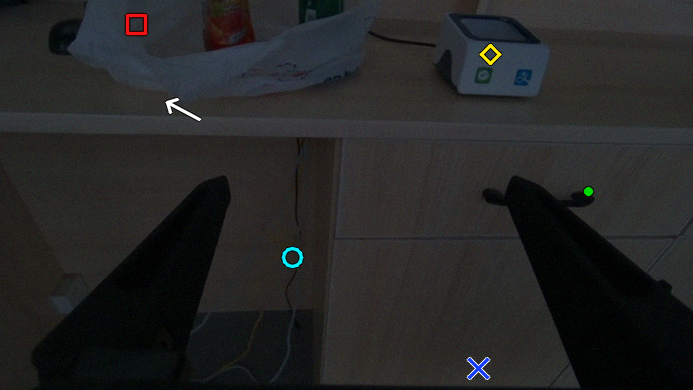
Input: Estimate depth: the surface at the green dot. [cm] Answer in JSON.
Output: {"estimate_cm": 42.0}
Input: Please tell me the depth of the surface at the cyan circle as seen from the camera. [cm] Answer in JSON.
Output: {"estimate_cm": 107.7}
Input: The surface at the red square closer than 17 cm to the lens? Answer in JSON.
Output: {"estimate": false}
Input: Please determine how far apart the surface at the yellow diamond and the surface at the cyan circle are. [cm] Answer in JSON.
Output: {"estimate_cm": 83.6}
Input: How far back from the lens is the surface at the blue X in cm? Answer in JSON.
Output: {"estimate_cm": 67.8}
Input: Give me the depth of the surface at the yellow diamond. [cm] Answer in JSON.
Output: {"estimate_cm": 38.0}
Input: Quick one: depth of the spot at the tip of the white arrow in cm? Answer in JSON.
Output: {"estimate_cm": 34.4}
